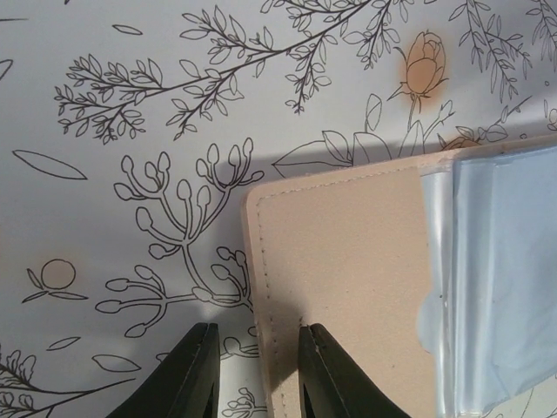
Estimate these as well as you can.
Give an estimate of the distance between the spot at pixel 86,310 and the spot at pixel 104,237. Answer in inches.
0.7 inches
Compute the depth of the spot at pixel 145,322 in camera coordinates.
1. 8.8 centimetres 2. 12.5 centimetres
1. 8.8 centimetres
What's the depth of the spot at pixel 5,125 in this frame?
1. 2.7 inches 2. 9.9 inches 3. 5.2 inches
1. 2.7 inches
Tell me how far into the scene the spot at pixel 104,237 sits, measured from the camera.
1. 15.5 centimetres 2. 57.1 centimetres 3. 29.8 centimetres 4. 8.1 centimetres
4. 8.1 centimetres
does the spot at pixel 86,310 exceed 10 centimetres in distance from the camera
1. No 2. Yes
1. No
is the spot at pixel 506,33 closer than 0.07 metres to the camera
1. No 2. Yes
1. No
